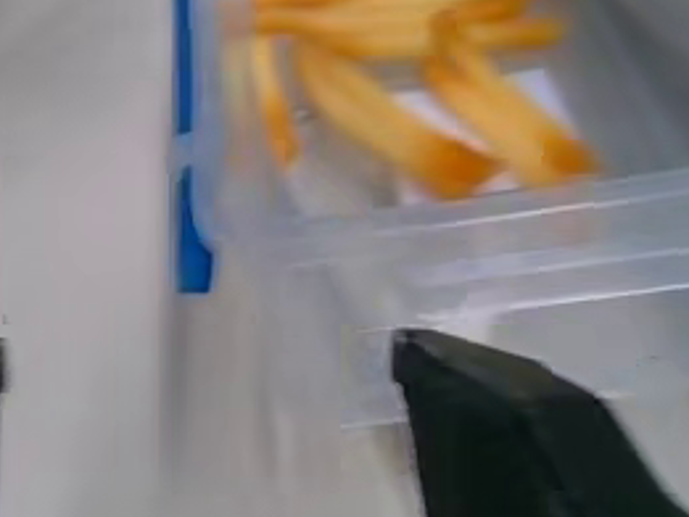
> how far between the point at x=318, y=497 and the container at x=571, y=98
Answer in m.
0.15 m
